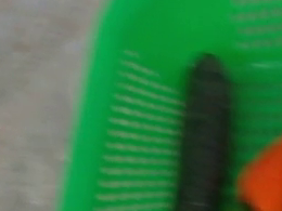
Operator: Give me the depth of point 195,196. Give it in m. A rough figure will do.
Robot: about 0.25m
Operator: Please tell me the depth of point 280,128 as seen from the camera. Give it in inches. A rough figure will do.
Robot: about 11in
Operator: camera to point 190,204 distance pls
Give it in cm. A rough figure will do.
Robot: about 25cm
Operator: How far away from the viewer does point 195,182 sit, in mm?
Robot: about 249mm
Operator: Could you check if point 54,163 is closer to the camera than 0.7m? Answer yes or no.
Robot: yes
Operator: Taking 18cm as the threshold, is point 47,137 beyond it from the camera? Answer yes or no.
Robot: yes
